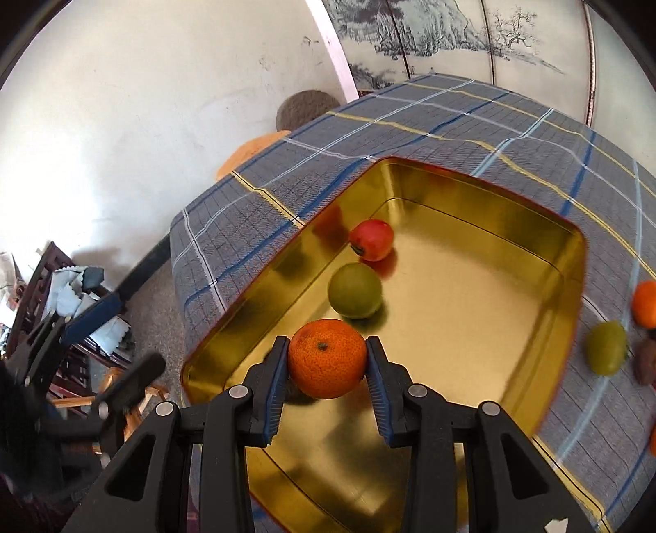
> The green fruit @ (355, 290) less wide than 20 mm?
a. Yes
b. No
b
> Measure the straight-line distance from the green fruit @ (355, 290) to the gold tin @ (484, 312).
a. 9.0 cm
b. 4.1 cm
a
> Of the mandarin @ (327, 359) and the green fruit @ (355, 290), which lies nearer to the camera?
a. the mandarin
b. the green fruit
a
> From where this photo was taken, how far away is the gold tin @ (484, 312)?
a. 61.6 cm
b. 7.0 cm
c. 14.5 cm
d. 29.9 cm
c
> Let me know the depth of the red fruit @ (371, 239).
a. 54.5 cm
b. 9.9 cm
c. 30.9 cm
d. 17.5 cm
d
